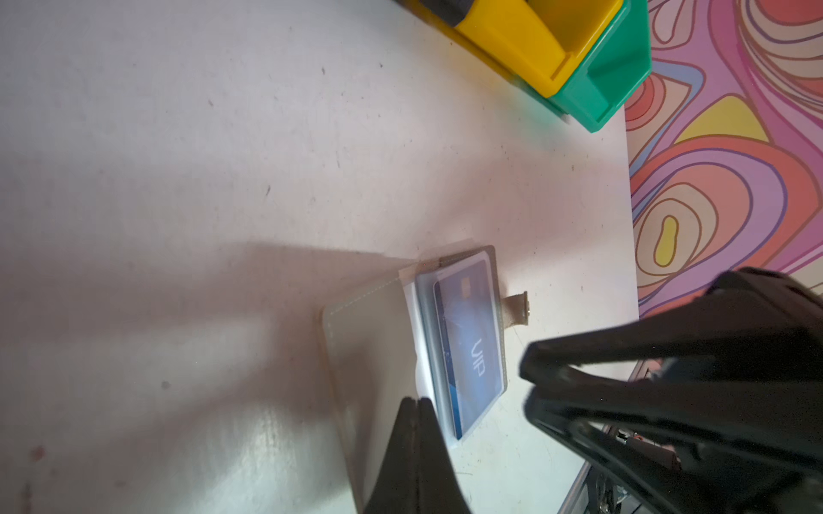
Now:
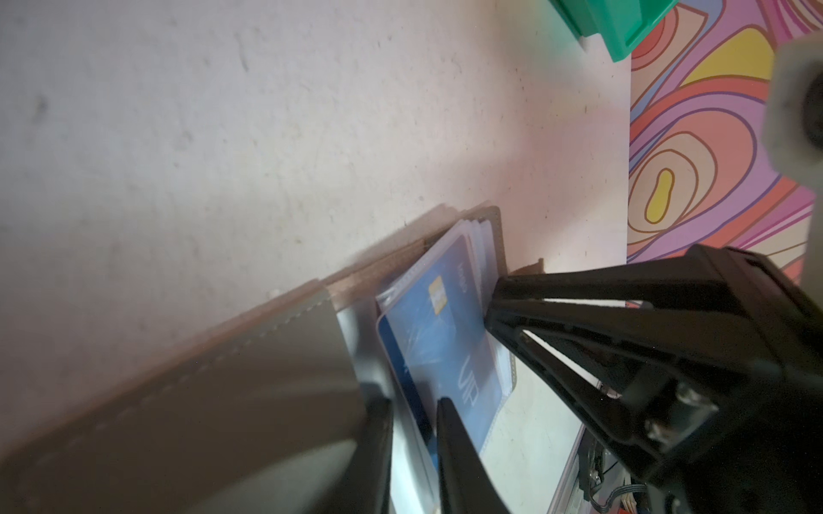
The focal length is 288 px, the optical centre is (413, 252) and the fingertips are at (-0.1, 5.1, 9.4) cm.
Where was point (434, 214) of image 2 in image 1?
[439, 244]
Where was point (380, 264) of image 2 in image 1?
[416, 267]
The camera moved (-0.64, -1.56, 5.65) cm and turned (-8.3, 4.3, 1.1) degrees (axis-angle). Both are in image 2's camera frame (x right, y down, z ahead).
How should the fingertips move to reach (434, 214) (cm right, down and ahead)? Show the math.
Match in image 1: (439, 244)
Lens distortion: small
Without the rotation = (439, 244) rotated by (8.3, -4.3, -1.1) degrees = (417, 202)
Disparity in x = 417 − 434 = -17 px
Pixels from centre = 417 − 413 = 4 px
Depth = (focal length × move right − pixels from centre × move ahead) / disparity = (288 × (-0.64) − 4 × 5.65) / (-17) = (-184.32 − 22.6) / (-17) = -206.92 / (-17) = 12.2 cm
Right of the camera = (x − centre x) × depth / focal length = (434 − 413) × 12.2 / 288 = 0.9 cm
Down from the camera = (y − centre y) × depth / focal length = (214 − 252) × 12.2 / 288 = -1.6 cm
From the fingertips = (right, down, depth) − fingertips = (0.9, -1.6, 12.2) − (-0.1, 5.1, 9.4) = (1.0, -6.7, 2.8) cm
Would the fingertips close on that exact spot? no
